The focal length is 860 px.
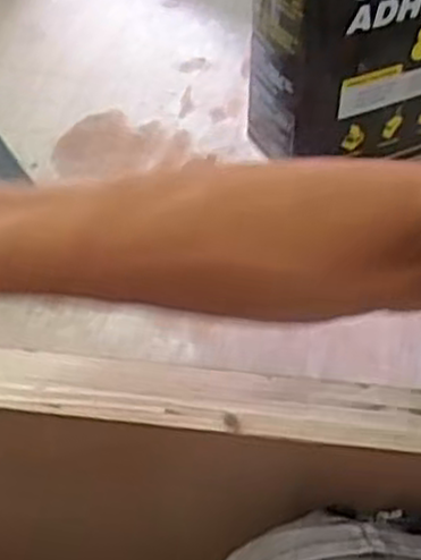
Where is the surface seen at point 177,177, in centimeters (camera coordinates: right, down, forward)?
(-1.3, -4.0, 33.3)

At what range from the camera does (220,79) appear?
67.1cm

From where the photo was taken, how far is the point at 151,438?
1.353 feet

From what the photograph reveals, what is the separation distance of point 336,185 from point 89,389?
0.155 meters

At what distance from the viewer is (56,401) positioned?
1.361 feet

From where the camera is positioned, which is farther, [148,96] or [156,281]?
[148,96]

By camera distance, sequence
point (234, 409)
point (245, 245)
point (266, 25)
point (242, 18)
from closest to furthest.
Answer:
point (245, 245) → point (234, 409) → point (266, 25) → point (242, 18)

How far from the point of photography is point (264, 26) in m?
0.530

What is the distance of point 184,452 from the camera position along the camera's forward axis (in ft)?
1.376

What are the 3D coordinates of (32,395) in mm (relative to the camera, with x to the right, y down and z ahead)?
(-84, 54, 418)

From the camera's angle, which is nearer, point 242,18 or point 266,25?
point 266,25

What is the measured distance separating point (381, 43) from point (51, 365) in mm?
272

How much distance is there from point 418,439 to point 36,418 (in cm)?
17.8

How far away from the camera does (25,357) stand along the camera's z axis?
1.418 ft

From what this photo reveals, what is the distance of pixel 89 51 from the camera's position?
68.1 centimetres

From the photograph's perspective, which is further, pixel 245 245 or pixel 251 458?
pixel 251 458

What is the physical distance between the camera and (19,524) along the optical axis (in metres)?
0.497

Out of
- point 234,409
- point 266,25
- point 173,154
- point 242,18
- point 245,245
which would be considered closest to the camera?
point 245,245

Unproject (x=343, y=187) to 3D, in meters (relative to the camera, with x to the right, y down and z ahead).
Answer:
(0.057, -0.040, 0.362)

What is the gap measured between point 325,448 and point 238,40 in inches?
16.39

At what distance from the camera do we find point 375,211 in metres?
0.357

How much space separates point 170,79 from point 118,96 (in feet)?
0.149
